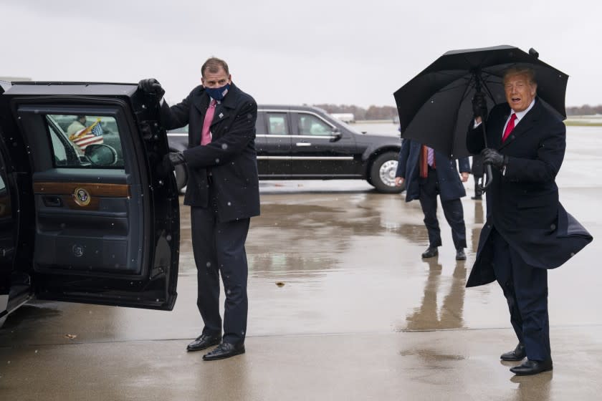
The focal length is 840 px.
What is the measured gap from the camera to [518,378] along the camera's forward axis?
4.73 meters

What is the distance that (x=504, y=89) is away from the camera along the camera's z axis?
16.8 feet

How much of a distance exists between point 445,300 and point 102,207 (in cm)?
284

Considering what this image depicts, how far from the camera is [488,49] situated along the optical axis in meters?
4.73

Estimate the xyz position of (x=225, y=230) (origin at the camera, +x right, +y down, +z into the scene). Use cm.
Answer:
(-46, 18, 514)

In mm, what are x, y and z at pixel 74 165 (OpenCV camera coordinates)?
(-1438, -220, 5344)

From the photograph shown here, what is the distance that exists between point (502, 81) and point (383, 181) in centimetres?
972

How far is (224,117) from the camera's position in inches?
198

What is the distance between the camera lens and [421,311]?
628 cm

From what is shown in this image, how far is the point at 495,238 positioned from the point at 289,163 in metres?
9.86

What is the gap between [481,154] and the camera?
479 cm

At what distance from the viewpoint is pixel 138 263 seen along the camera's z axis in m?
5.23

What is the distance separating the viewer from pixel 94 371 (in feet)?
16.1

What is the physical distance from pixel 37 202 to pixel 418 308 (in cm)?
288

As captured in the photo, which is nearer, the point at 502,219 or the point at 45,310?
the point at 502,219

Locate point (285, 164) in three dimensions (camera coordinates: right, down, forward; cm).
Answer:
(-27, -63, 1473)

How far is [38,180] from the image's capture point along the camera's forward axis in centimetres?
521

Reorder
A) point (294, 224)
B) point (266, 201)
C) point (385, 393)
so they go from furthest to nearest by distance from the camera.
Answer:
point (266, 201)
point (294, 224)
point (385, 393)

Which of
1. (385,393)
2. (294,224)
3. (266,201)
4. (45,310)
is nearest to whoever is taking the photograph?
(385,393)

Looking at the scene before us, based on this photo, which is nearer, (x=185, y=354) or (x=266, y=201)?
(x=185, y=354)

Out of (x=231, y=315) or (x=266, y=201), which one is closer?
(x=231, y=315)

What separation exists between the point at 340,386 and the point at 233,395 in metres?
0.59

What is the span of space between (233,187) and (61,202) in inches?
44.2
